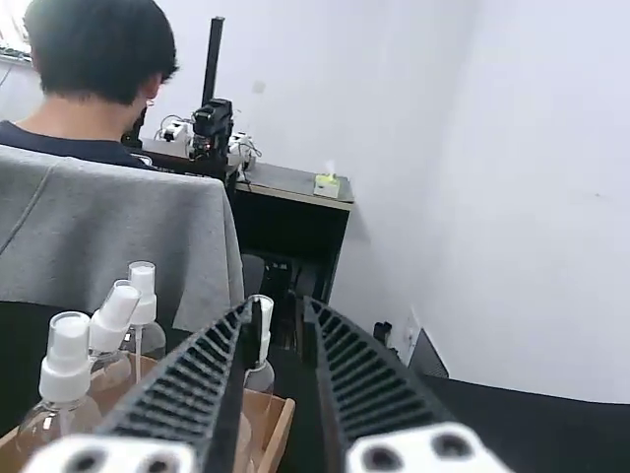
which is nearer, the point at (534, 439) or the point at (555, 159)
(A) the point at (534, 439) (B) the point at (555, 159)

A

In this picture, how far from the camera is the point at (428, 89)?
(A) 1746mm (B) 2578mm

A

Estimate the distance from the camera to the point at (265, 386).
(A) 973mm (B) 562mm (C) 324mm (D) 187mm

C

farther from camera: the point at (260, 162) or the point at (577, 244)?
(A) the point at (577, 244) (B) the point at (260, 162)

B

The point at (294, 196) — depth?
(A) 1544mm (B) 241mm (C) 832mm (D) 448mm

A

